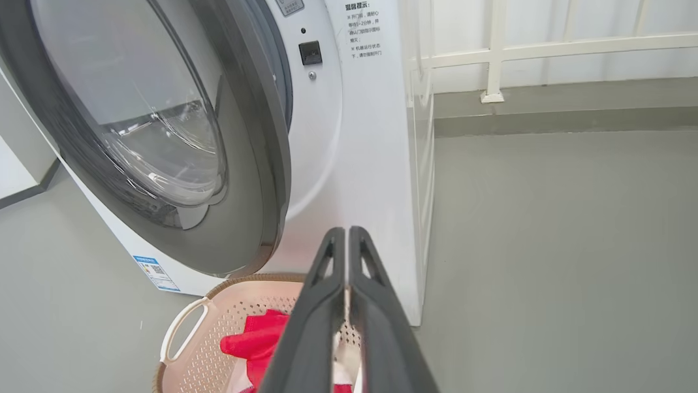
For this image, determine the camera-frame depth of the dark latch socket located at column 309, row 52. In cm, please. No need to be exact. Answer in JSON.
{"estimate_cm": 34}
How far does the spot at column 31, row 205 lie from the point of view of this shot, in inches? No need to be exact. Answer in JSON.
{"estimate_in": 51}
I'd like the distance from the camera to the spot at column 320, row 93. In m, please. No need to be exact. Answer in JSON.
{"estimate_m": 0.36}
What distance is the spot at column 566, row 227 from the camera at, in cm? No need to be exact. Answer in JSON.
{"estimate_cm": 70}
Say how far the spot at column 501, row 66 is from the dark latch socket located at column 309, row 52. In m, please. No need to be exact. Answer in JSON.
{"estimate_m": 1.07}
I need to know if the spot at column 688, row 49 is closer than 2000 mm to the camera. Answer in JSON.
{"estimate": true}
